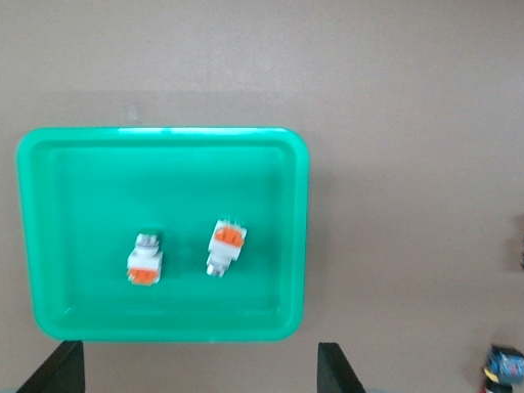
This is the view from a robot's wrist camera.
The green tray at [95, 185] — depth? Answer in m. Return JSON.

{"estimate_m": 0.481}

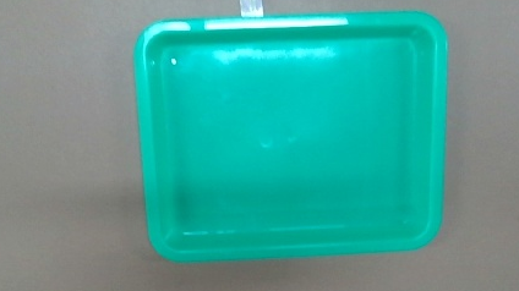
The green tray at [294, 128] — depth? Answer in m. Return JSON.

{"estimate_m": 0.538}

